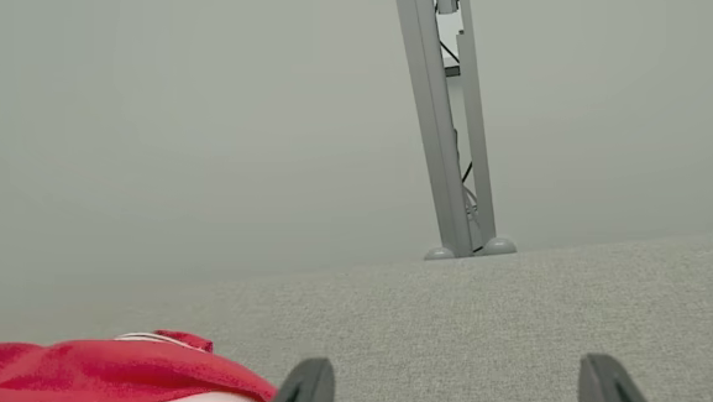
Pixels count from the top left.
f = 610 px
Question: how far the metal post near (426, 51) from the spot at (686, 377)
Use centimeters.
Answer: My estimate is 47.6 centimeters.

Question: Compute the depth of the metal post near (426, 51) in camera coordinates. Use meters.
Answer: About 0.656 meters from the camera.

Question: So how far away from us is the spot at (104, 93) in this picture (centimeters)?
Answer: The spot at (104, 93) sits about 74.3 centimeters away.

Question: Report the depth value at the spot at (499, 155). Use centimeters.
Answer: It's 68.0 centimeters away.

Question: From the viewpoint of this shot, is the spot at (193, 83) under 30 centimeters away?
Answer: no

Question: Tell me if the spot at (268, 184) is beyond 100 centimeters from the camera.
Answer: no

